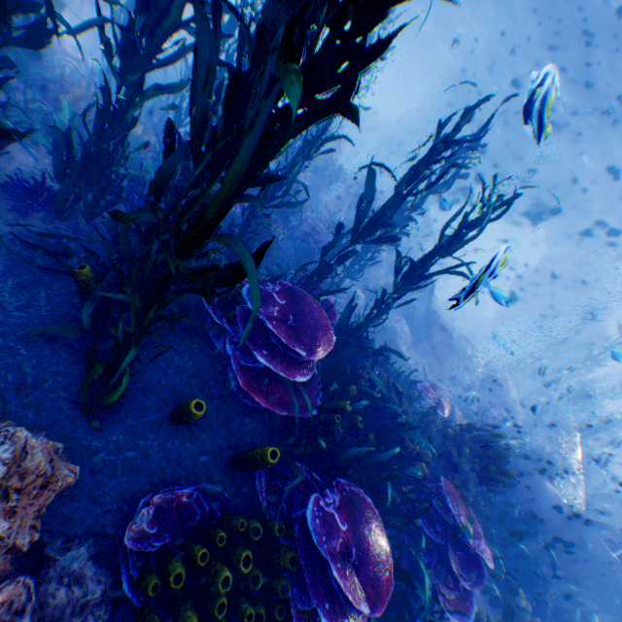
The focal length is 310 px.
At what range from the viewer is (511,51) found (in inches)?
642

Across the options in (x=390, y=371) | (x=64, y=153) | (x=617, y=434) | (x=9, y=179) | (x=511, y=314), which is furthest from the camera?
(x=511, y=314)

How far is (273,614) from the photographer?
2.63m

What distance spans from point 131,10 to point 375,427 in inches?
364

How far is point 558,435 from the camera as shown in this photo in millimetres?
12195

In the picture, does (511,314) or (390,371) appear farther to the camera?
(511,314)

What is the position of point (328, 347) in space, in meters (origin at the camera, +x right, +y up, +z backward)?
(0.22, -0.44, -3.72)

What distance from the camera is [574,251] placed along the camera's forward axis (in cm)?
2538

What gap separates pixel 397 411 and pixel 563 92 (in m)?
20.3

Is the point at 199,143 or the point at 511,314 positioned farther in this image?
the point at 511,314

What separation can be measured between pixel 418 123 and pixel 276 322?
31461mm

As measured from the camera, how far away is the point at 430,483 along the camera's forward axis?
5.26 metres

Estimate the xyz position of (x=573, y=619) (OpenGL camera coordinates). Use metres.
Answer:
(4.85, -5.69, -5.74)

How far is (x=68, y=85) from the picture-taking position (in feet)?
21.5

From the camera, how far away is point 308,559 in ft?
9.00

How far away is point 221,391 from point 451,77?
30363mm

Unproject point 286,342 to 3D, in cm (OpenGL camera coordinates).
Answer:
(-26, -33, -322)

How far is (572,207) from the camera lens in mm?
23484

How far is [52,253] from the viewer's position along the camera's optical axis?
3.07 m

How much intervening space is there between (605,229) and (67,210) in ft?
107

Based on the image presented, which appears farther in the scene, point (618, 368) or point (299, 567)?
point (618, 368)

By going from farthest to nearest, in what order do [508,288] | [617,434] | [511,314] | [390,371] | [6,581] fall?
[508,288] > [511,314] > [617,434] > [390,371] > [6,581]

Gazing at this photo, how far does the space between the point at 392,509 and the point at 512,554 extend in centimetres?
430
